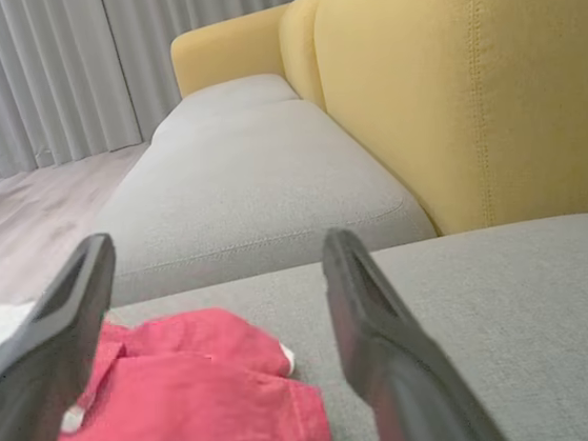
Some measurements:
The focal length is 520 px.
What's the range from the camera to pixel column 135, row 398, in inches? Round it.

11

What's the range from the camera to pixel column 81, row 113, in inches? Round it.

148

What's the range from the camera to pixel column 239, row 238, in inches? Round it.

28

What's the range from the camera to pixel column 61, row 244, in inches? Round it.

77

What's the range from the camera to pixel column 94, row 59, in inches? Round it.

144

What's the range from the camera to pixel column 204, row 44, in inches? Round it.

112

